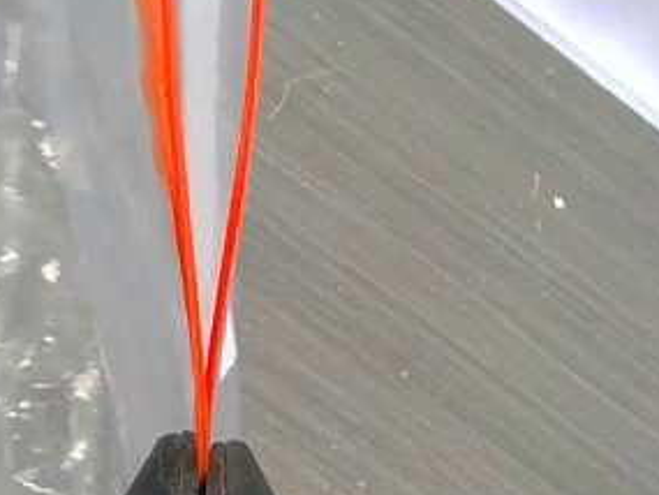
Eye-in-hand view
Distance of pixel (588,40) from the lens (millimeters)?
Somewhere near 626mm.
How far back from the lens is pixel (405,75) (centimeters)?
The camera is 54.9cm from pixel (405,75).
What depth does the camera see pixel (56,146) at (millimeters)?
Roughly 425mm from the viewpoint.
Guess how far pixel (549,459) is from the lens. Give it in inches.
Its depth is about 18.7in.
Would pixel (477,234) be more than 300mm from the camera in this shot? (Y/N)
Y
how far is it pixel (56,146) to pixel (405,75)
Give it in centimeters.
The distance is about 21.8cm.
